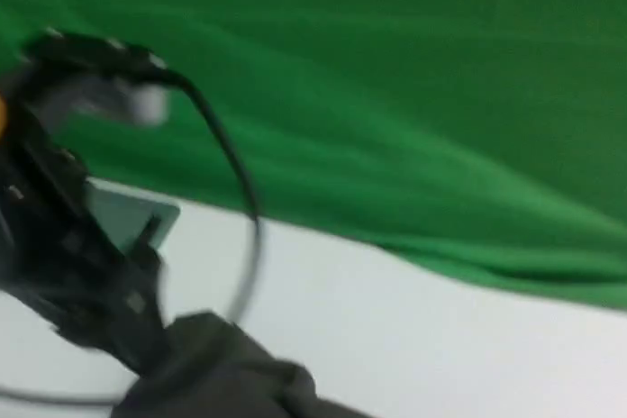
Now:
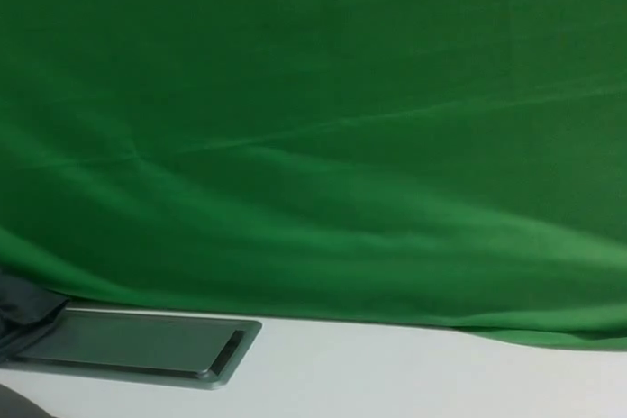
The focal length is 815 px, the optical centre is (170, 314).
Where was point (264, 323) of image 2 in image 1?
[183, 210]
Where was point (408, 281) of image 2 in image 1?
[339, 191]
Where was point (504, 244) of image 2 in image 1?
[443, 174]
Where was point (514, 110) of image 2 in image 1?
[487, 41]
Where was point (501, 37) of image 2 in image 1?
out of view
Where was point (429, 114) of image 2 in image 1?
[395, 27]
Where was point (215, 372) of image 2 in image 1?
hidden
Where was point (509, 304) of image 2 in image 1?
[434, 231]
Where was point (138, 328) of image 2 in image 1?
hidden
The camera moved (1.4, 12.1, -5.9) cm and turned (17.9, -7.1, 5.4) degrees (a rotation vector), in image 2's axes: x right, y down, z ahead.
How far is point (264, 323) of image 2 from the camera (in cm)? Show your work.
Same point in image 1: (183, 210)
Lens distortion: small
With the camera's turn undone = (183, 210) rotated by (-17.9, 7.1, -5.4) degrees = (288, 461)
Parallax in y = 461 - 323 = 138 px
Pixels from centre = 461 - 314 = 147 px
Depth = (focal length * move down - pixels from centre * move ahead) / parallax = (815 * 12.1 - 147 * (-5.9)) / 138 = (9861.5 - (-867.3)) / 138 = 10728.8 / 138 = 77.7 cm
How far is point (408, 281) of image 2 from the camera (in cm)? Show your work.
Same point in image 1: (339, 191)
Lens distortion: small
With the camera's turn undone = (339, 191) rotated by (-17.9, 7.1, -5.4) degrees = (447, 427)
Parallax in y = 427 - 281 = 146 px
Pixels from centre = 427 - 314 = 113 px
Depth = (focal length * move down - pixels from centre * move ahead) / parallax = (815 * 12.1 - 113 * (-5.9)) / 146 = (9861.5 - (-666.7)) / 146 = 10528.2 / 146 = 72.1 cm
